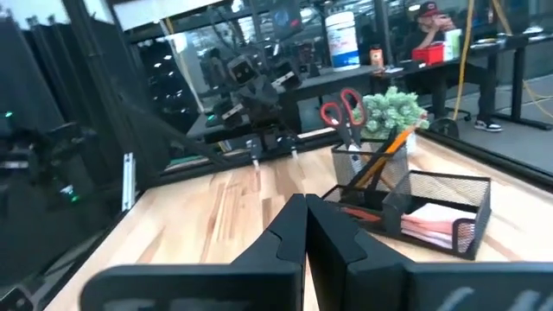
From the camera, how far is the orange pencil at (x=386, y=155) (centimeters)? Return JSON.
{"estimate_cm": 38.1}
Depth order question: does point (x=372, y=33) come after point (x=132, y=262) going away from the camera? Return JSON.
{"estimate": true}
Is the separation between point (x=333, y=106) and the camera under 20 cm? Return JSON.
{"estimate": false}
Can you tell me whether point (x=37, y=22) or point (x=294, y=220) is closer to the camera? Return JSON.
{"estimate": "point (x=294, y=220)"}
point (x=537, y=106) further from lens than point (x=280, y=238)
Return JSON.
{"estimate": true}
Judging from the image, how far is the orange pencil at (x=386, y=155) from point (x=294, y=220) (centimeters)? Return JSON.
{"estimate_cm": 33.2}
